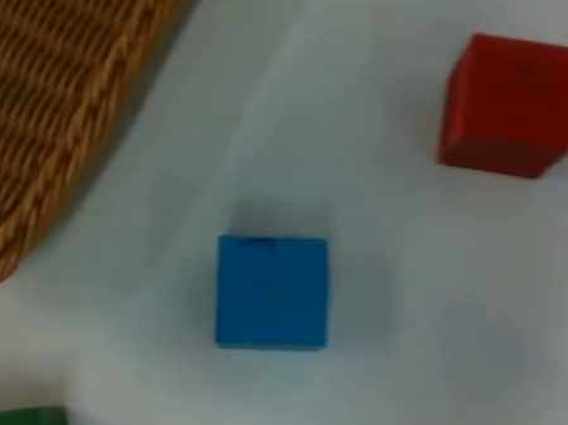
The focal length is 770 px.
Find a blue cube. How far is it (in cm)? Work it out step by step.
Pixel: (273, 279)
Edge pixels: (217, 291), (327, 294)
Size in pixels = sqrt((327 - 217)**2 + (294 - 291)**2) = 110 px
True size ~ 4.9 cm
Depth = focal length * true size / size in pixels = 770 * 4.9 / 110 = 34.3 cm
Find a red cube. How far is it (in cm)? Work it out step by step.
Pixel: (511, 103)
Edge pixels: (501, 172), (521, 41)
Size in pixels = sqrt((521 - 501)**2 + (172 - 41)**2) = 133 px
True size ~ 6.3 cm
Depth = focal length * true size / size in pixels = 770 * 6.3 / 133 = 36.5 cm
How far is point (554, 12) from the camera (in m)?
0.406
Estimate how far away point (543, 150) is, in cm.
35.2
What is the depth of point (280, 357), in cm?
38.6
